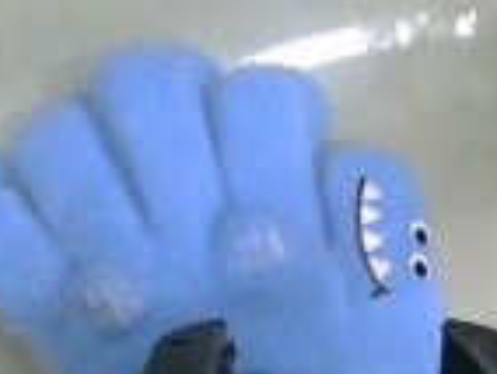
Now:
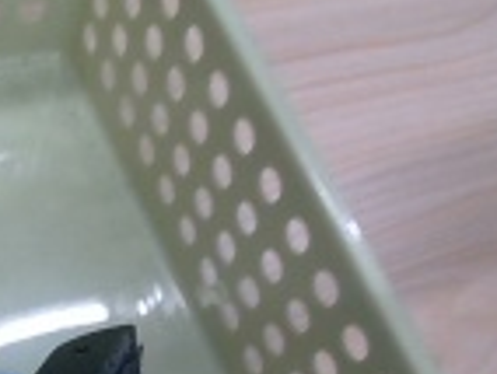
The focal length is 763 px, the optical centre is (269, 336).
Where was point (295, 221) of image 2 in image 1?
out of view
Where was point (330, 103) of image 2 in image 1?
out of view
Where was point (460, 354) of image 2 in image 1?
out of view
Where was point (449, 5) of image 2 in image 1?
out of view
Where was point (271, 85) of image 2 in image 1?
out of view
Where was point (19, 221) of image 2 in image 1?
out of view
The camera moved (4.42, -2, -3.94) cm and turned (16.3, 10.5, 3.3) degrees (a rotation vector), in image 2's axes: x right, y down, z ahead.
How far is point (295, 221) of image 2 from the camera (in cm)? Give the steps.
Match in image 1: out of view, so can't triangulate
Estimated depth ≈ 18.8 cm
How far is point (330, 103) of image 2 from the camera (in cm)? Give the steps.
Match in image 1: out of view, so can't triangulate
Estimated depth ≈ 30.6 cm
